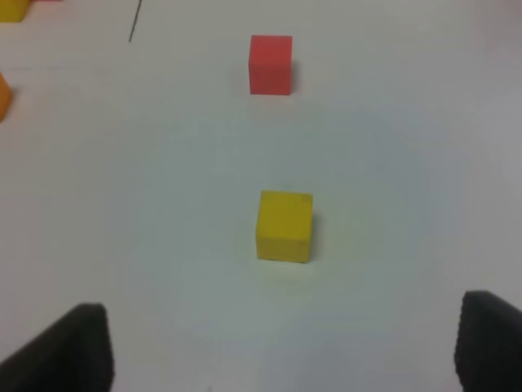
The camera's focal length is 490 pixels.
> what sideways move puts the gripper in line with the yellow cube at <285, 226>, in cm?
1.5 centimeters right or so.
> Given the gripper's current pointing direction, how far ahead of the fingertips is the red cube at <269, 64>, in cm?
Approx. 38.0 centimeters.
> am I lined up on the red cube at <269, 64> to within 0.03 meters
yes
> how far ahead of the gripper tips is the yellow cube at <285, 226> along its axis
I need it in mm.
227 millimeters or so.
